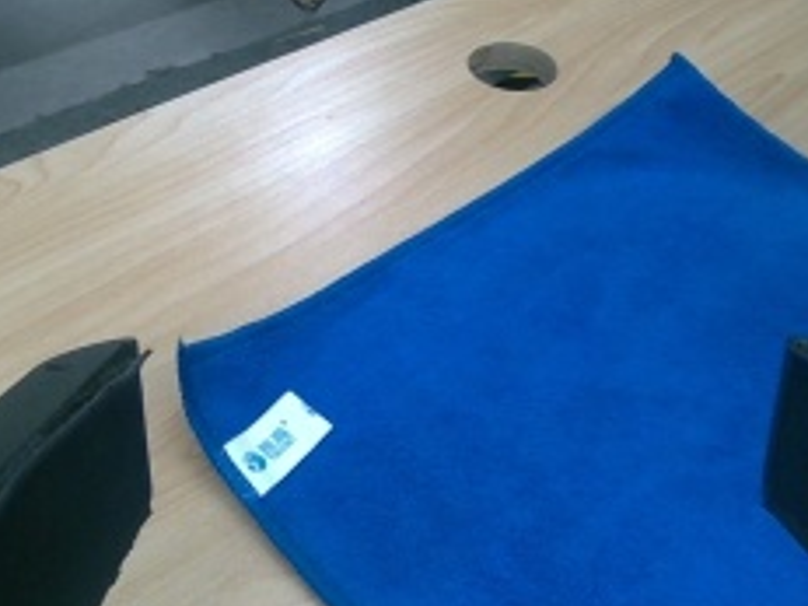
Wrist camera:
the label actual length: 32 mm
grip width for the label: 19 mm
